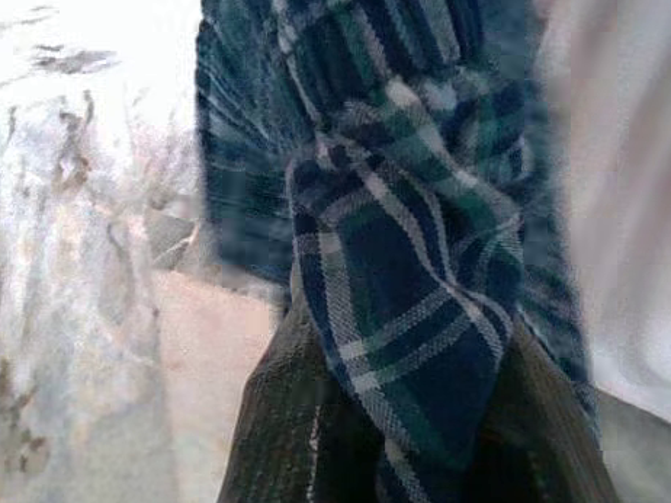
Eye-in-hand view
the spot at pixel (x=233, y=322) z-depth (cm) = 87.3
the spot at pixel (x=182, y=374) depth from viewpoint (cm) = 83.2
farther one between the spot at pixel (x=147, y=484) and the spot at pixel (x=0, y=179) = spot at pixel (x=0, y=179)
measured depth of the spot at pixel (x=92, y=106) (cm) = 110.1
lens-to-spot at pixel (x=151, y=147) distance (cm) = 104.5
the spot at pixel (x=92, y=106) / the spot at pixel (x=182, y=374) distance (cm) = 57.2
